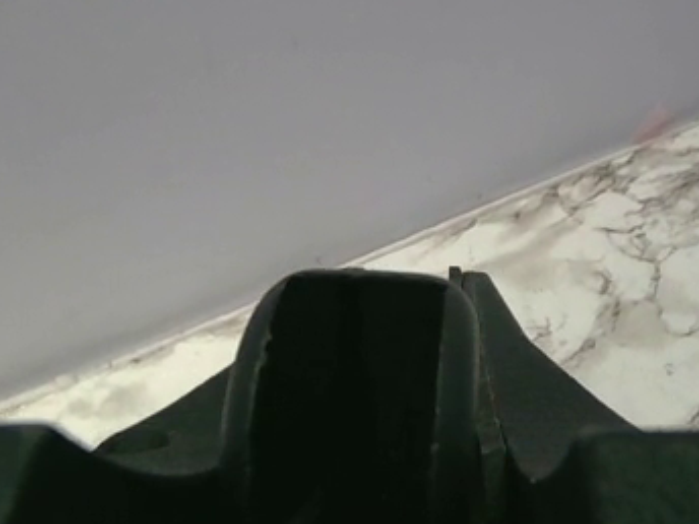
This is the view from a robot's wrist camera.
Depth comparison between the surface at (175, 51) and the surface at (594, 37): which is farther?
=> the surface at (594, 37)
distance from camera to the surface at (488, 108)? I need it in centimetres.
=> 51.5 centimeters
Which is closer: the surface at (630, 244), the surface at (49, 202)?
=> the surface at (49, 202)
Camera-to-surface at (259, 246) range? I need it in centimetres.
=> 51.1 centimeters
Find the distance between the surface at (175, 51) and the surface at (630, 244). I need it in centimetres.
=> 31.5 centimeters
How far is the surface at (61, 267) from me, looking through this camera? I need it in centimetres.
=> 46.2 centimeters
